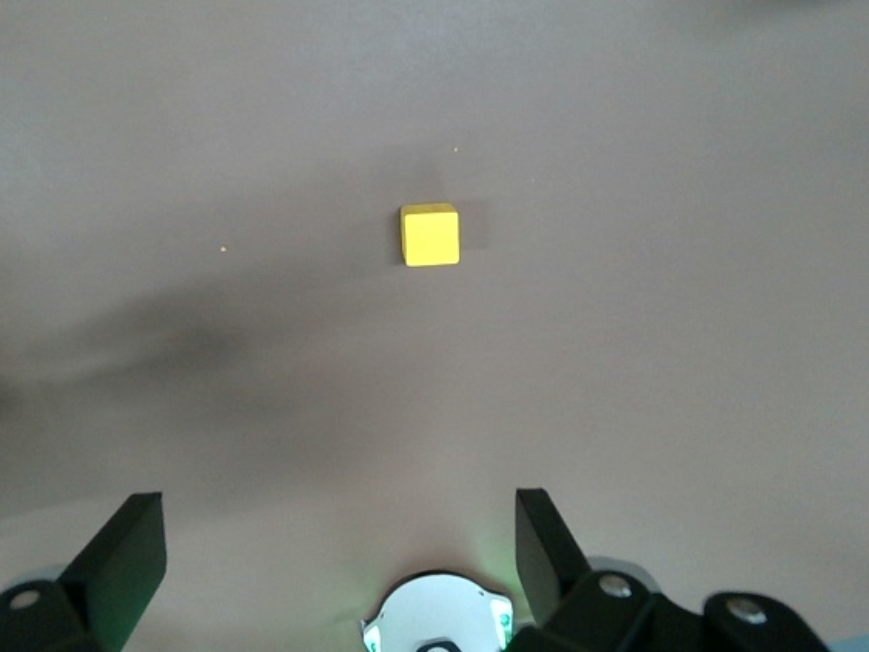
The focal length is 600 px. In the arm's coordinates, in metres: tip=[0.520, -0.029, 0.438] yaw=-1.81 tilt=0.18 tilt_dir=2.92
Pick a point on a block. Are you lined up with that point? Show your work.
Block: at (430, 236)
Going straight down, the gripper lands at: (362, 212)
Offset right in the image ≈ 0.063 m
Offset up in the image ≈ -0.014 m
Image right, in the arm's axes = (cos(yaw), sin(yaw)) = (cos(-1.81), sin(-1.81)) = (-0.237, -0.972)
Image up, in the arm's axes = (-sin(yaw), cos(yaw)) = (0.972, -0.237)
Move = offset right × image right + offset up × image up = 0.063 × (-0.237, -0.972) + (-0.014) × (0.972, -0.237) = (-0.029, -0.058) m
Goal = tip + move = (0.520, -0.029) + (-0.029, -0.058) = (0.491, -0.087) m
Length of the move = √((-0.029)² + (-0.058)²) = 0.065 m
Lined up (within 0.02 m)? 0.065 ≥ 0.02, so no
